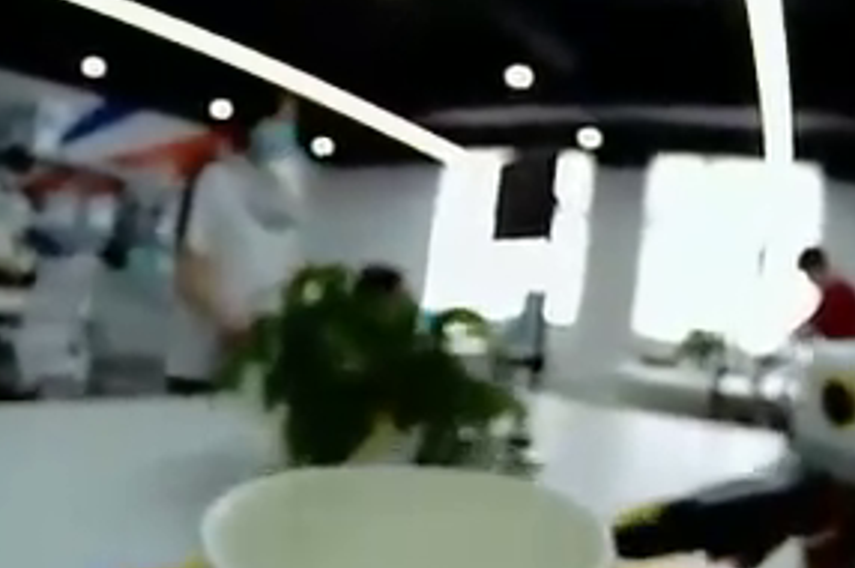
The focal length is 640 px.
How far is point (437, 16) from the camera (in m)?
3.940
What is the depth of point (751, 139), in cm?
487.1
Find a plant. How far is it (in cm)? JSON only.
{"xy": [345, 363], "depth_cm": 70.5}
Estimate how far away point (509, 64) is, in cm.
454.0
